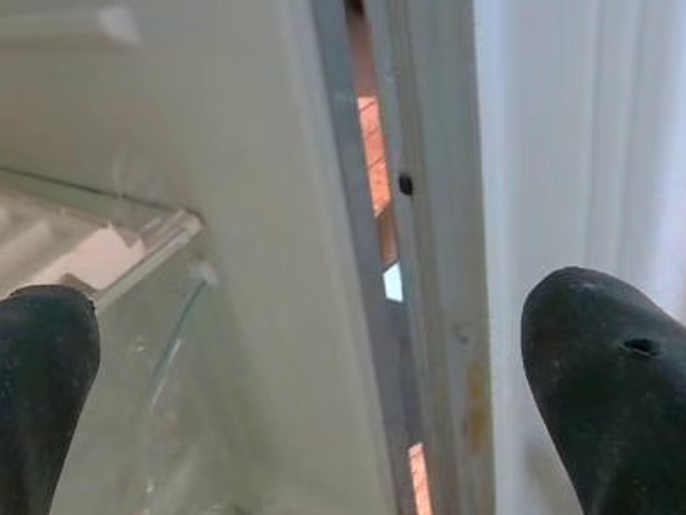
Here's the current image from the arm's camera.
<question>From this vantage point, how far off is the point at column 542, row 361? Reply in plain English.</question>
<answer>The point at column 542, row 361 sits 3.8 inches from the camera.</answer>
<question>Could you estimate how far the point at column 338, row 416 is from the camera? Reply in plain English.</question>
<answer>In camera coordinates, the point at column 338, row 416 has a depth of 15.0 inches.</answer>
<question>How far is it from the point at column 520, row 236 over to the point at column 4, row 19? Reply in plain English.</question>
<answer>The point at column 520, row 236 and the point at column 4, row 19 are 10.2 inches apart.</answer>
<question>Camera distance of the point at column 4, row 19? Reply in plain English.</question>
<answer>The depth of the point at column 4, row 19 is 12.8 inches.</answer>
